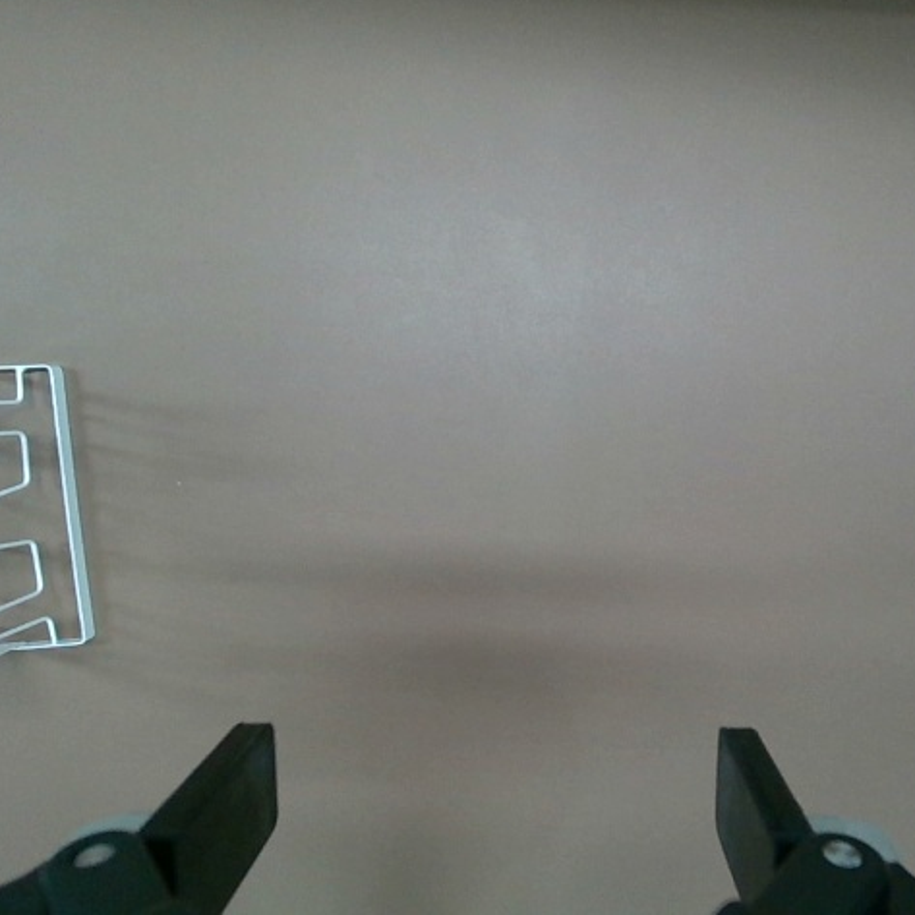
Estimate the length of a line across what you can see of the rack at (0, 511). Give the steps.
Physical size ≈ 23.3 cm
Edge pixels: (9, 366), (9, 650)
Apparent size = 650 - 366 = 284 px
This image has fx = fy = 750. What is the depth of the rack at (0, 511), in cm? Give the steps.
Distance from the camera = focal length × physical size / apparent size = 750 × 23.3 / 284 = 61.5 cm
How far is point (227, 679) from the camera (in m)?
0.62
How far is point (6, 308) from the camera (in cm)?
58.9
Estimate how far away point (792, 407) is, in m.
0.61
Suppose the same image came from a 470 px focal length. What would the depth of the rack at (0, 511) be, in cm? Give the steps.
Distance from the camera = focal length × physical size / apparent size = 470 × 23.3 / 284 = 38.6 cm
